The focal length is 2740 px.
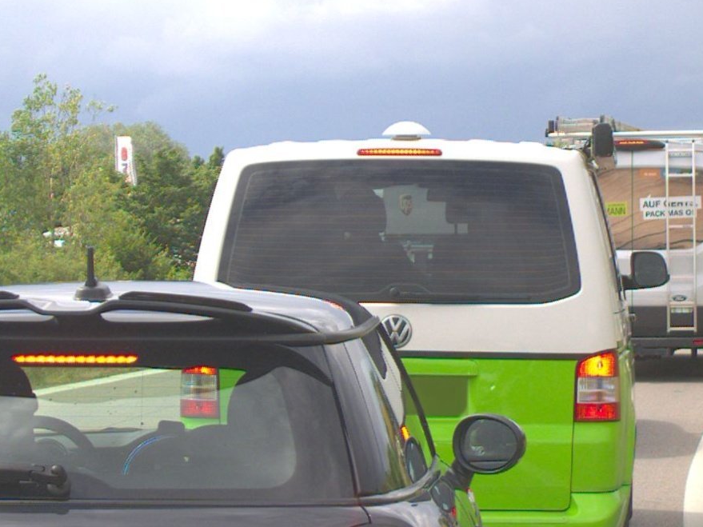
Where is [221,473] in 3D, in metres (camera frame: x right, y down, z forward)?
(-0.25, 0.40, 5.31)

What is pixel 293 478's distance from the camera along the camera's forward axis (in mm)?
5268

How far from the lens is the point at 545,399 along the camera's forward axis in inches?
424

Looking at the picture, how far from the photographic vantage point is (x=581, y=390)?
10772 millimetres

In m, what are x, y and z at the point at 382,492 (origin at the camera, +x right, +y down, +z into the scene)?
(0.06, 0.44, 5.29)

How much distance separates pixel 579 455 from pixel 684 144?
17.6 metres

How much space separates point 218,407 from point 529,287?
5682 millimetres

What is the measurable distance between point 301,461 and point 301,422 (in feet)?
0.26

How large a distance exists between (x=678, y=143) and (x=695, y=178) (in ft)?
1.48

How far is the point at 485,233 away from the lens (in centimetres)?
1077

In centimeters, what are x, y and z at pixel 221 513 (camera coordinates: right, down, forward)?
(-25, 48, 529)

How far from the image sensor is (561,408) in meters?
10.8

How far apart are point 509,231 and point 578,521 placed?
3.87 feet

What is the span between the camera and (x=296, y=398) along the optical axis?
17.5 ft

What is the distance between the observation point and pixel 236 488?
530 cm

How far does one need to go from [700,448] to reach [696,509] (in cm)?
416

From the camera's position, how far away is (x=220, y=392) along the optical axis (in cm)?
534

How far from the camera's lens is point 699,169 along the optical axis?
28.0 m
